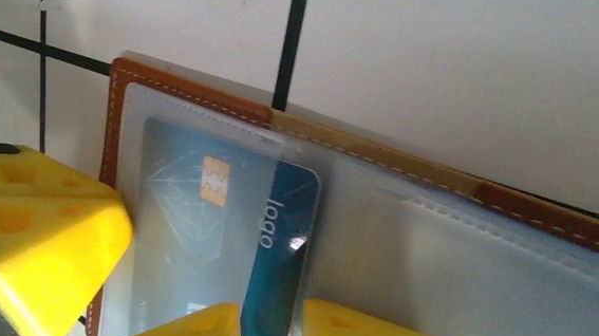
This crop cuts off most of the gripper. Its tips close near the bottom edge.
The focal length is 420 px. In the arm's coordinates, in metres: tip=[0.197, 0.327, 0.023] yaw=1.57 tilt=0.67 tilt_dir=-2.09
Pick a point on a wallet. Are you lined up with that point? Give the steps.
Wallet: pixel (187, 86)
Going straight down, the gripper lands at: (279, 315)
Gap right in the picture ≈ -0.029 m
Gap up in the picture ≈ 0.053 m
Picture right, in the arm's axes = (cos(yaw), sin(yaw)) = (cos(1.57), sin(1.57)) = (0.001, 1.000)
Picture up, in the arm's axes = (-sin(yaw), cos(yaw)) = (-1.000, 0.001)
Move = gap right × picture right + gap up × picture up = -0.029 × (0.001, 1.000) + 0.053 × (-1.000, 0.001) = (-0.053, -0.029) m
New position = tip + move = (0.197, 0.327) + (-0.053, -0.029) = (0.144, 0.298) m
Distance to move = √((-0.053)² + (-0.029)²) = 0.060 m
Lined up (within 0.02 m)? 0.060 ≥ 0.02, so no
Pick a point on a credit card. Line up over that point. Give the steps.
Credit card: pixel (208, 228)
Going straight down, the gripper lands at: (279, 315)
Gap right in the picture ≈ -0.020 m
Gap up in the picture ≈ 0.018 m
Picture right, in the arm's axes = (cos(yaw), sin(yaw)) = (cos(1.57), sin(1.57)) = (0.001, 1.000)
Picture up, in the arm's axes = (-sin(yaw), cos(yaw)) = (-1.000, 0.001)
Move = gap right × picture right + gap up × picture up = -0.020 × (0.001, 1.000) + 0.018 × (-1.000, 0.001) = (-0.018, -0.020) m
New position = tip + move = (0.197, 0.327) + (-0.018, -0.020) = (0.179, 0.307) m
Distance to move = √((-0.018)² + (-0.020)²) = 0.027 m
Lined up before moving (within 0.02 m)? 0.027 ≥ 0.02, so no
